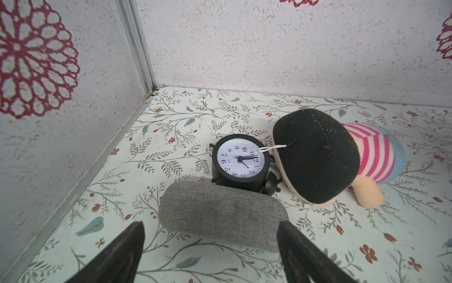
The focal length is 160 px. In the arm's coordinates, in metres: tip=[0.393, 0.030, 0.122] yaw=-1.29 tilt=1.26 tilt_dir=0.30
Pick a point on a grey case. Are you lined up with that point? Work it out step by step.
Grey case: at (220, 211)
Where the gripper would land if lowered vertically: (219, 266)
Offset right in the picture ~ 0.003 m
Offset up in the picture ~ 0.045 m
Picture right, in the arm's axes = (cos(yaw), sin(yaw)) = (cos(-1.29), sin(-1.29)) = (0.277, -0.961)
Picture up, in the arm's axes = (-sin(yaw), cos(yaw)) = (0.961, 0.277)
Move = offset right * picture right + offset up * picture up = 0.003 * (0.277, -0.961) + 0.045 * (0.961, 0.277) = (0.044, 0.010) m
Goal = tip + move = (0.393, 0.030) + (0.044, 0.010) = (0.437, 0.040) m
Length of the move = sqrt(0.044**2 + 0.010**2) = 0.045 m
Lined up (within 0.02 m)? 0.045 >= 0.02, so no
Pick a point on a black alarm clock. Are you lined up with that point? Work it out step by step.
Black alarm clock: at (240, 159)
Where the gripper would land if lowered vertically: (219, 266)
Offset right in the picture ~ 0.034 m
Offset up in the picture ~ 0.115 m
Picture right, in the arm's axes = (cos(yaw), sin(yaw)) = (cos(-1.29), sin(-1.29)) = (0.277, -0.961)
Picture up, in the arm's axes = (-sin(yaw), cos(yaw)) = (0.961, 0.277)
Move = offset right * picture right + offset up * picture up = 0.034 * (0.277, -0.961) + 0.115 * (0.961, 0.277) = (0.120, -0.001) m
Goal = tip + move = (0.393, 0.030) + (0.120, -0.001) = (0.513, 0.029) m
Length of the move = sqrt(0.120**2 + (-0.001)**2) = 0.120 m
Lined up (within 0.02 m)? 0.120 >= 0.02, so no
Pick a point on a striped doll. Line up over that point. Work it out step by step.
Striped doll: at (317, 156)
Where the gripper would land if lowered vertically: (219, 266)
Offset right in the picture ~ 0.117 m
Offset up in the picture ~ 0.084 m
Picture right, in the arm's axes = (cos(yaw), sin(yaw)) = (cos(-1.29), sin(-1.29)) = (0.277, -0.961)
Picture up, in the arm's axes = (-sin(yaw), cos(yaw)) = (0.961, 0.277)
Move = offset right * picture right + offset up * picture up = 0.117 * (0.277, -0.961) + 0.084 * (0.961, 0.277) = (0.113, -0.089) m
Goal = tip + move = (0.393, 0.030) + (0.113, -0.089) = (0.506, -0.059) m
Length of the move = sqrt(0.113**2 + (-0.089)**2) = 0.144 m
Lined up already (within 0.02 m)? 0.144 >= 0.02, so no
